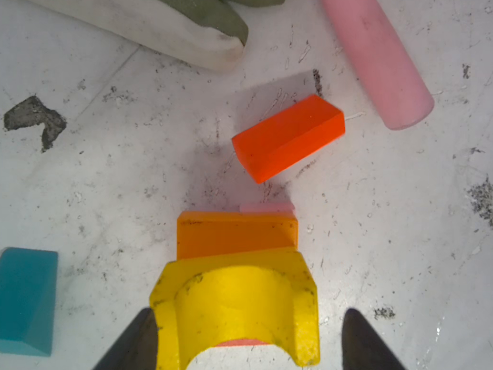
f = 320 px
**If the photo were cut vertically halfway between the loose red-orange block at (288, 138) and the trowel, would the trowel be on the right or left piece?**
Right.

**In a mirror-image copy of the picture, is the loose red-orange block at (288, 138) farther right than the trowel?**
Yes.

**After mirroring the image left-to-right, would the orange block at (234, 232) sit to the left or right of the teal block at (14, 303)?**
Left.

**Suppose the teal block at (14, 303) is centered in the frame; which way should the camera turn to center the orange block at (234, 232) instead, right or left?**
Right.

